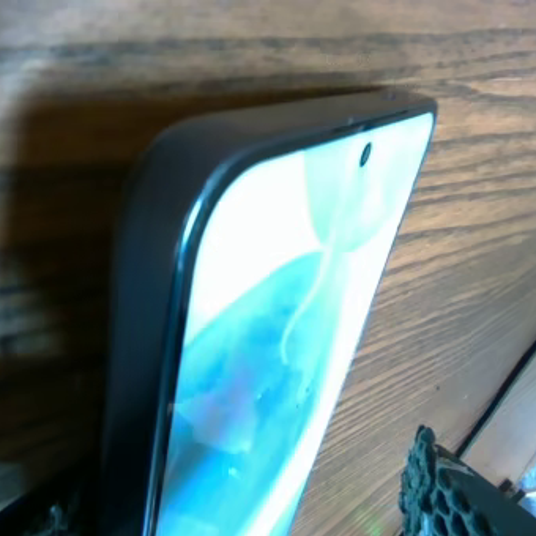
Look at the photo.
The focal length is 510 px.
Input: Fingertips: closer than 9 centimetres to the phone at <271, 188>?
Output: yes
